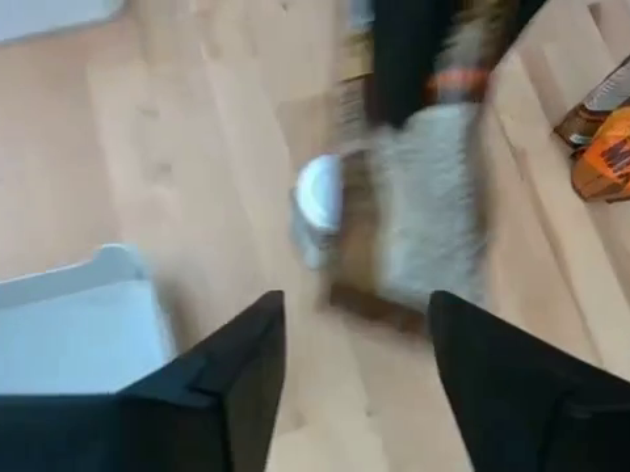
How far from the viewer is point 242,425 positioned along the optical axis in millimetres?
66

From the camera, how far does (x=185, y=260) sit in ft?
1.052

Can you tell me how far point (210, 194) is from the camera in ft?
1.097

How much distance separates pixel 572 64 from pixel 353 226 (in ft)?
1.198

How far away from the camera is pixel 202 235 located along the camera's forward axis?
12.85 inches

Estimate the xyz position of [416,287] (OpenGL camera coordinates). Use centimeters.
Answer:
(3.5, -1.8, -14.5)

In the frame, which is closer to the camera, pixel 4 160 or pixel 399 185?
pixel 399 185

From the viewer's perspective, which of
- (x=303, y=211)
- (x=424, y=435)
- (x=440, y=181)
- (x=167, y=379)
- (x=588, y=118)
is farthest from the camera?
(x=588, y=118)

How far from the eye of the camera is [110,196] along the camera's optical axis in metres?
0.327

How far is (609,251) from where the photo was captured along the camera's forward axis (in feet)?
1.163

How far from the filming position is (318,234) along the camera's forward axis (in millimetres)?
238

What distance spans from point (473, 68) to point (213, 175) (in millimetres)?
252

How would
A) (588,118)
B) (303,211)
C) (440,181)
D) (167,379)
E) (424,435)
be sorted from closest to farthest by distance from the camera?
(167,379) < (440,181) < (303,211) < (424,435) < (588,118)

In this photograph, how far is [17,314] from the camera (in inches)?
11.76

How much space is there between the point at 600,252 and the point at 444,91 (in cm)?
31.5

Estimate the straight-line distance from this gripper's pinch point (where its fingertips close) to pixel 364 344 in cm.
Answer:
21.9

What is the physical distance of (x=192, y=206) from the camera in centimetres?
33.1

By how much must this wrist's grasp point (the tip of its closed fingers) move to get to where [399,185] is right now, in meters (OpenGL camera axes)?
(0.015, 0.036, -0.026)

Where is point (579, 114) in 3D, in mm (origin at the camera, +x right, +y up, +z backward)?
(216, 99, -342)

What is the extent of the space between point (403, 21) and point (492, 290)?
0.905ft

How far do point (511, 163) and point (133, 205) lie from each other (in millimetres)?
314

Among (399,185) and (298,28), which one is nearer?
(399,185)

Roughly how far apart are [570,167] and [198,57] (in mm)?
337

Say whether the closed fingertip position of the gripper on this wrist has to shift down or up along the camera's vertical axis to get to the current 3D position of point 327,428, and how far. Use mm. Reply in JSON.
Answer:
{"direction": "down", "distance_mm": 117}

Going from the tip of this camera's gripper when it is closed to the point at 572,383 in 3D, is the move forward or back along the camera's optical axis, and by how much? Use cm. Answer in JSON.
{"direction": "back", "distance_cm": 4.9}

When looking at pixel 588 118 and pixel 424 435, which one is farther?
pixel 588 118

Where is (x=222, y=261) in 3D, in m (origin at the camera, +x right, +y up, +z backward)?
(-0.070, -0.019, -0.323)
